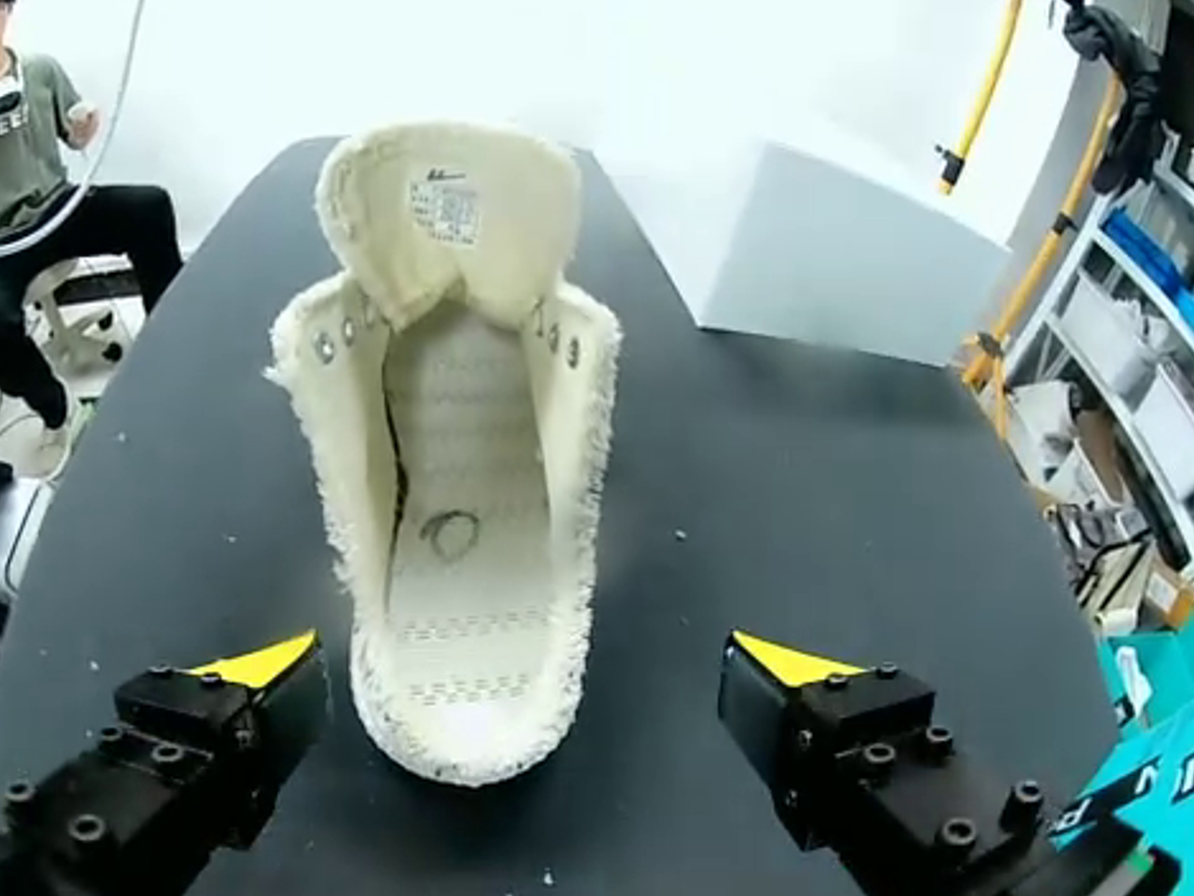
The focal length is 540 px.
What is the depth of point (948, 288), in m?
0.327
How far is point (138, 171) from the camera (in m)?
1.197
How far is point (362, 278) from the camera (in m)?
0.172
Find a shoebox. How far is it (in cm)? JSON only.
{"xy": [833, 235], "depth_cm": 29.4}
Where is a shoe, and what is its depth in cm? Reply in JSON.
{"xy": [454, 467], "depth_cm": 22.9}
